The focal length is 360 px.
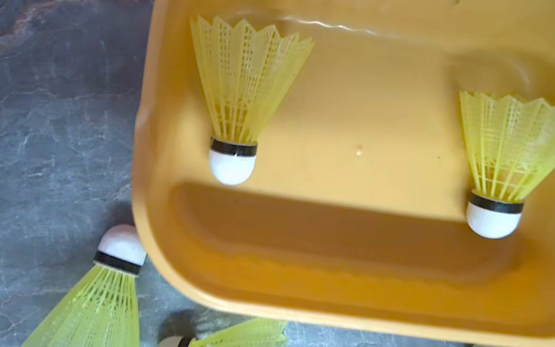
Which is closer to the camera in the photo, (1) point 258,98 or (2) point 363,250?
(1) point 258,98

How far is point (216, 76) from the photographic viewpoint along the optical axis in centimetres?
18.0

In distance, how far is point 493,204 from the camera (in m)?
0.22

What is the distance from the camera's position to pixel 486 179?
22.5 centimetres

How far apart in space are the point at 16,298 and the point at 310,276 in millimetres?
177

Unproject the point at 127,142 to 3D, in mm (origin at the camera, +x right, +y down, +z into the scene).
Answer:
(-91, -17, 210)

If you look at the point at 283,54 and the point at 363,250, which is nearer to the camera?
the point at 283,54

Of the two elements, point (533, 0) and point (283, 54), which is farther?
point (533, 0)

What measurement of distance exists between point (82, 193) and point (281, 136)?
124mm

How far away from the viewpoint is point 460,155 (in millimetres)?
247

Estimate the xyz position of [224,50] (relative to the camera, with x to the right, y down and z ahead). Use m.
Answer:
(-0.026, -0.053, 0.171)

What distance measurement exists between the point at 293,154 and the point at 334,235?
0.177 feet

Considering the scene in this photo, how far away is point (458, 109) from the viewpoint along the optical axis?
0.806ft

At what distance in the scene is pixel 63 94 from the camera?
20.3 cm

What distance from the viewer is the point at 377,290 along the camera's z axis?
20.7 centimetres

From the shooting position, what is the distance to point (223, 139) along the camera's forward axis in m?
0.19

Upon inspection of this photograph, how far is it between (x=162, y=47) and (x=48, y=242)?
13.4 centimetres

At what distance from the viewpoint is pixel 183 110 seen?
0.21 metres

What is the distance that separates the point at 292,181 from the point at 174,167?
72 millimetres

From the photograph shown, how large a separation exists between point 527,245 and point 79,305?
0.866ft

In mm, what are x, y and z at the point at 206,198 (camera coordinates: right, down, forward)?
(-44, 14, 216)
